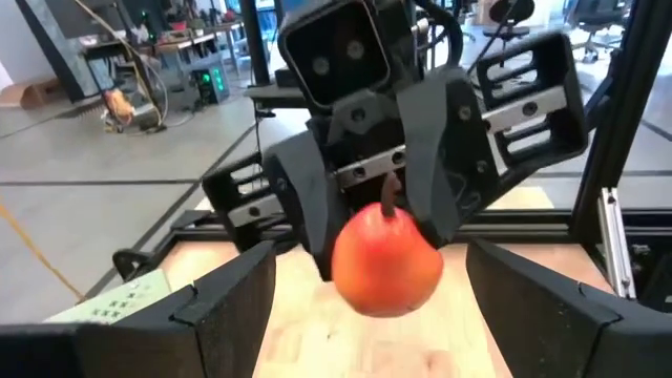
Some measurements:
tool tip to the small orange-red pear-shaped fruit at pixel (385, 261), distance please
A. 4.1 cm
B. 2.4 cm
B.
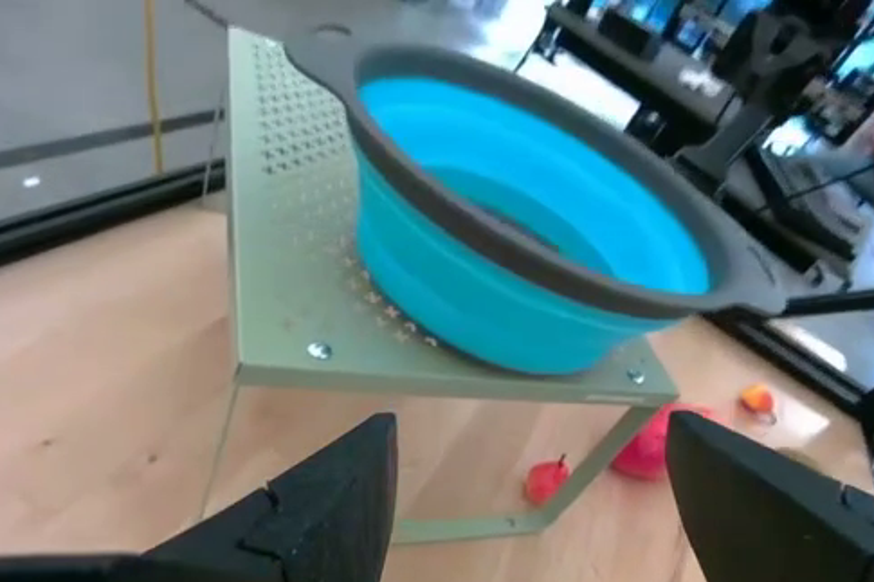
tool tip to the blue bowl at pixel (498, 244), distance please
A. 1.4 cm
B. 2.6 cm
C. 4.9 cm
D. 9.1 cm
D.
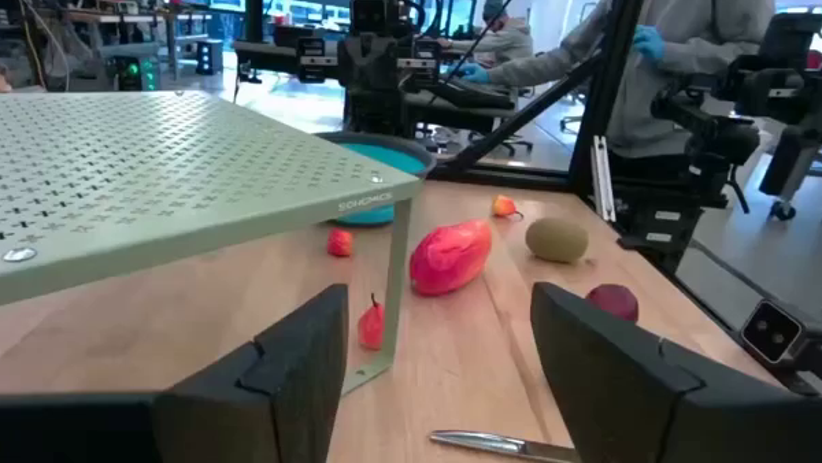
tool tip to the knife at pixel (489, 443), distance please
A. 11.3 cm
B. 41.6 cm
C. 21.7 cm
C.
